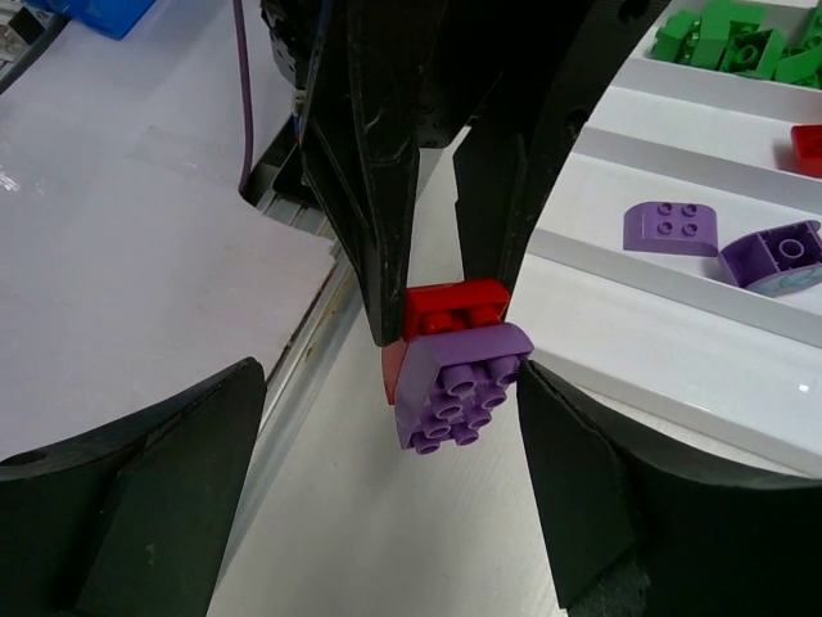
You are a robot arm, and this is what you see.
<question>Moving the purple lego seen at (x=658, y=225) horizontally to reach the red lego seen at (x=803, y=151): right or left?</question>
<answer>right</answer>
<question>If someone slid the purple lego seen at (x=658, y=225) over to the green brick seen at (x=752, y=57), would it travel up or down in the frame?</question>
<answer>up</answer>
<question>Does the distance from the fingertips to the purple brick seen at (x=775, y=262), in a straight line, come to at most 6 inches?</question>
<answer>nope</answer>
